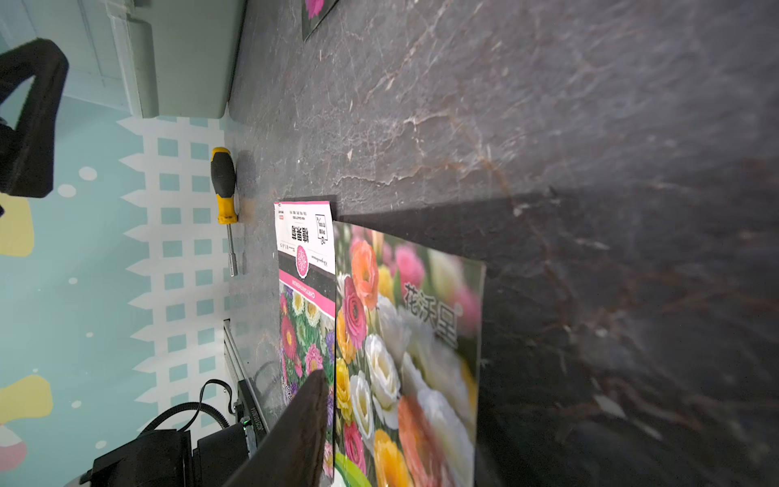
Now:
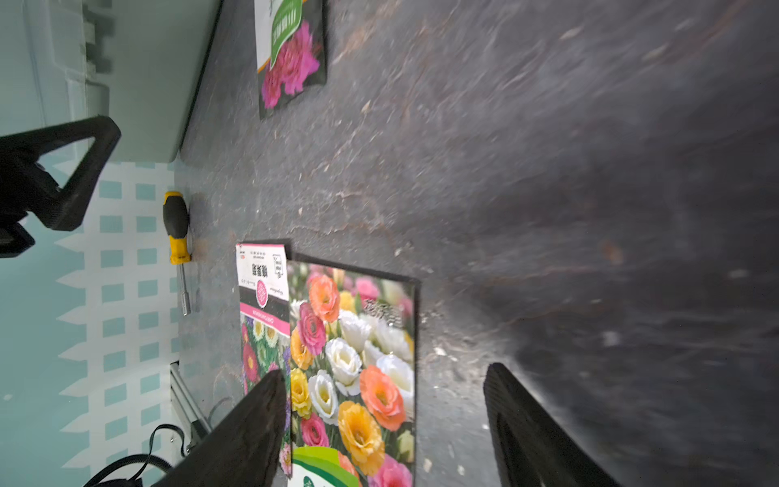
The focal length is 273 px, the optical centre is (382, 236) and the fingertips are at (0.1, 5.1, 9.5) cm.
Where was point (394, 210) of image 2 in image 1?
[519, 131]
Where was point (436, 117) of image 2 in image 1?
out of view
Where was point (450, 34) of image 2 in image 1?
out of view
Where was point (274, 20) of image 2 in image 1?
out of view
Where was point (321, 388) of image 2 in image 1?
[361, 395]
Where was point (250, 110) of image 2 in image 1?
[293, 32]
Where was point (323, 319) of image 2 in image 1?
[364, 303]
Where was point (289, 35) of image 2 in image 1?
out of view
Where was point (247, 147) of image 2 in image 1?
[288, 82]
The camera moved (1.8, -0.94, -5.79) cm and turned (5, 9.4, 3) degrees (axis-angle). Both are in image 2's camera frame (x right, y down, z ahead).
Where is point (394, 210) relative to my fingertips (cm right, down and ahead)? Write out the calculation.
Match in image 1: (519, 131)
Lens distortion: small
Without the rotation = (519, 131) rotated by (-5, -9.4, -3) degrees = (459, 158)
Disparity in x = 459 - 394 = 65 px
Pixels from centre = 459 - 382 = 77 px
Depth = (focal length · move right - pixels from centre · move ahead) / disparity = (273 · 1.8 - 77 · (-5.79)) / 65 = (491.4 - (-445.83)) / 65 = 937.23 / 65 = 14.4 cm
Right of the camera = (x - centre x) · depth / focal length = (394 - 382) · 14.4 / 273 = 0.6 cm
Down from the camera = (y - centre y) · depth / focal length = (210 - 236) · 14.4 / 273 = -1.4 cm
Offset = (right, down, depth) - fingertips = (0.6, -1.4, 14.4) - (0.1, 5.1, 9.5) = (0.5, -6.5, 4.9) cm
Would closing now pinch that exact spot? no
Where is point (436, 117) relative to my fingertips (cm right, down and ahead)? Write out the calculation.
Match in image 1: out of view, so can't triangulate
Estimated depth ≈ 12.5 cm
Right of the camera ≈ 2.5 cm
Down from the camera ≈ -5.1 cm
Offset = (right, down, depth) - fingertips = (2.5, -5.1, 12.5) - (0.1, 5.1, 9.5) = (2.4, -10.2, 3.0) cm
Would closing now pinch that exact spot? no
